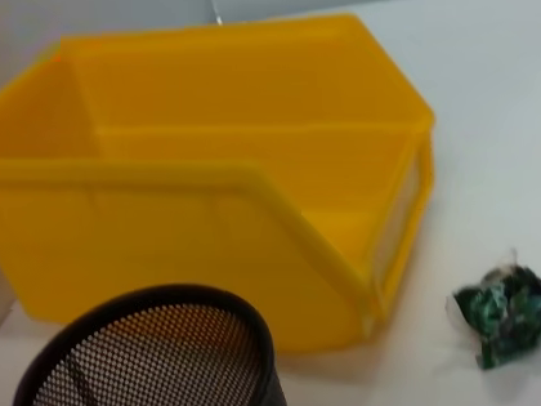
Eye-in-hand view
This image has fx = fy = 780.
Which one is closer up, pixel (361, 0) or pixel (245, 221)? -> Pixel (245, 221).
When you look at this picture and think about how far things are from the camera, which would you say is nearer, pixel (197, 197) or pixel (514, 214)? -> Pixel (197, 197).
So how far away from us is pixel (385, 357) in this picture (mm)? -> 366 mm.
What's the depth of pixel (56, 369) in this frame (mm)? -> 259 mm.
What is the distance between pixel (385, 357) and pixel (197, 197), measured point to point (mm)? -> 119 mm.
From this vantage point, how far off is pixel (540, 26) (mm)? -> 615 mm.
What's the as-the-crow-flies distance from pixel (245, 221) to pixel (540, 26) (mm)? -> 389 mm.
